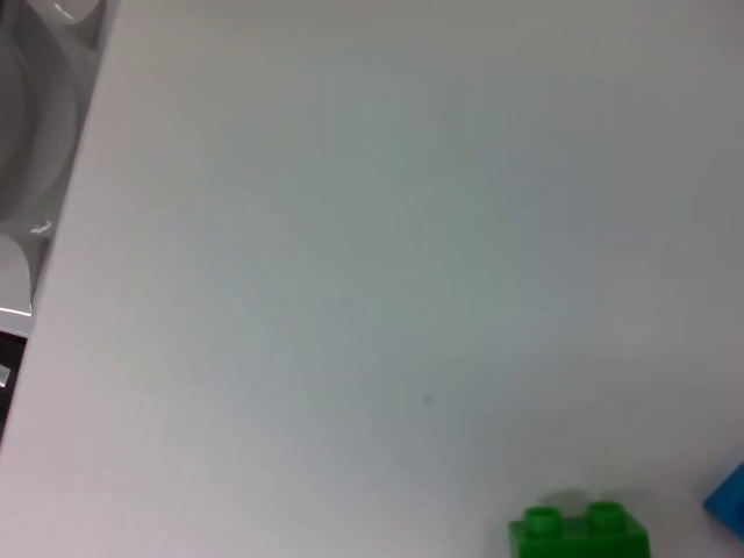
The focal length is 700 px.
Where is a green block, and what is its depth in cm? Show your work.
Pixel: (580, 536)
Opposite edges: (509, 529), (645, 529)
Span in the image = 645 - 509 = 136 px
True span ≈ 3.2 cm
Depth = focal length * true span / span in the image = 700 * 3.2 / 136 = 16.5 cm
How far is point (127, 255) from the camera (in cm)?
18.3
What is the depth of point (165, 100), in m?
0.183
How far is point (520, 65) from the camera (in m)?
0.181
